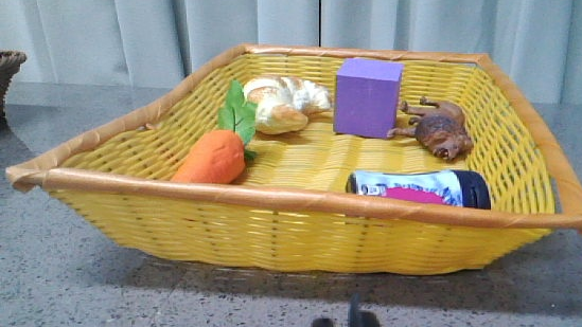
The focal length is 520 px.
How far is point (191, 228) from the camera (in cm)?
27.2
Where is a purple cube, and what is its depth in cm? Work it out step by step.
Position in the image: (368, 83)
Opposite edges: (360, 134), (371, 60)
Apparent span = sqrt((371 - 360)^2 + (134 - 60)^2) = 75 px
Actual span: about 7.7 cm
Depth = focal length * actual span / apparent span = 520 * 7.7 / 75 = 53.4 cm
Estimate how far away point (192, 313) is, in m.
0.274
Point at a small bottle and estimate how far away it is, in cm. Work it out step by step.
Position in the image: (451, 187)
Opposite edges: (349, 176), (488, 191)
Apparent span = sqrt((488 - 349)^2 + (191 - 176)^2) = 140 px
Actual span: about 8.0 cm
Depth = focal length * actual span / apparent span = 520 * 8.0 / 140 = 29.7 cm
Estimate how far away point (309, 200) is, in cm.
24.6
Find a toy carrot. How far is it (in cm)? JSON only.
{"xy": [215, 161], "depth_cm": 38.1}
